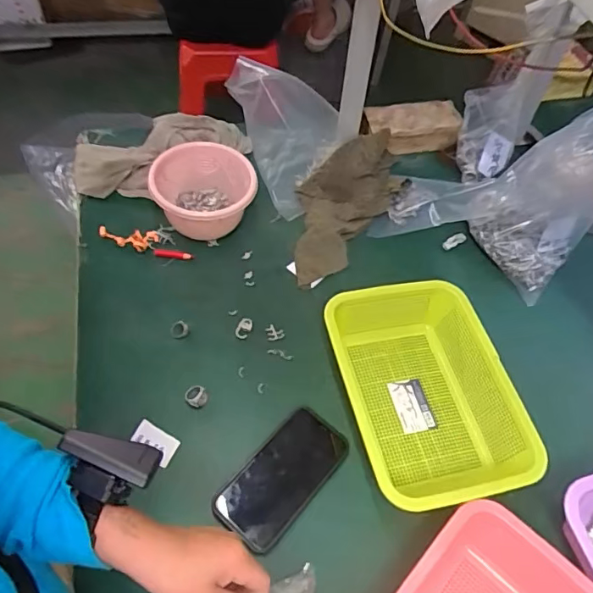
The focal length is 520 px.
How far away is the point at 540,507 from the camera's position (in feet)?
2.005

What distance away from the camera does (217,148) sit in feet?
2.416

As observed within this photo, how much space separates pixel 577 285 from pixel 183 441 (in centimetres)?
60.8

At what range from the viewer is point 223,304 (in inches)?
27.52

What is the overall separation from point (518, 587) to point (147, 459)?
0.414m

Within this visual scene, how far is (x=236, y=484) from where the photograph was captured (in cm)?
56.5

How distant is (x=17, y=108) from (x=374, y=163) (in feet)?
4.577

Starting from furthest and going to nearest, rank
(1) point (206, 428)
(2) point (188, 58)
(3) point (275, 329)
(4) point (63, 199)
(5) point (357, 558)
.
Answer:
(2) point (188, 58) > (4) point (63, 199) > (3) point (275, 329) > (1) point (206, 428) > (5) point (357, 558)

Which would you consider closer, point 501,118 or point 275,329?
point 275,329

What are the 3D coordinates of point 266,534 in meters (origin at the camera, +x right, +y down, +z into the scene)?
(-0.031, 0.248, 0.541)

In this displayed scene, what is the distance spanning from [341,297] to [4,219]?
57.10 inches

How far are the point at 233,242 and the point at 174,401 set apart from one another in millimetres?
251

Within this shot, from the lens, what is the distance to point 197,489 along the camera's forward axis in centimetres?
56.1

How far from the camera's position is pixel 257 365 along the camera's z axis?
2.169ft

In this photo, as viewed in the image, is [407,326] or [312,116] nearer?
[407,326]

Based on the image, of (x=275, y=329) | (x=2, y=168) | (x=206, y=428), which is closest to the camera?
(x=206, y=428)

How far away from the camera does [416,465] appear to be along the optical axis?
601 mm

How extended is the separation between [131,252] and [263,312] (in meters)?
0.210

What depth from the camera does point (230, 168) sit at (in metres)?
0.748

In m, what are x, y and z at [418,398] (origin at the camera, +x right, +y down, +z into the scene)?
(0.154, 0.129, 0.654)

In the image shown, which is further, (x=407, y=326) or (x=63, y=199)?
(x=63, y=199)

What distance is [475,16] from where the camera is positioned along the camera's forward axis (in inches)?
31.41

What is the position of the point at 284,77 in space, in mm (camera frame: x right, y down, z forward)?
(-18, -321, 762)
